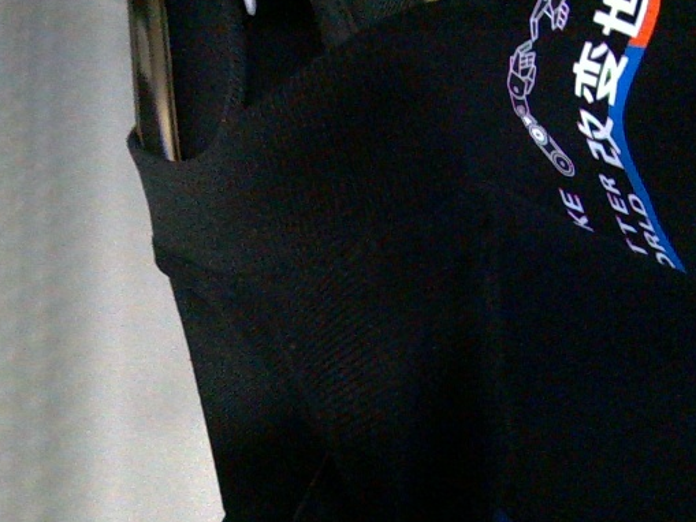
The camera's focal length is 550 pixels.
In camera coordinates, pixel (379, 231) has a depth of 6.7 cm.
The range from the camera to pixel (334, 446) is 6.6 cm.
The distance between the lens and pixel (276, 182) is 7.3 cm.
Along the camera's viewing axis, pixel (390, 381) is 6.4 cm out.
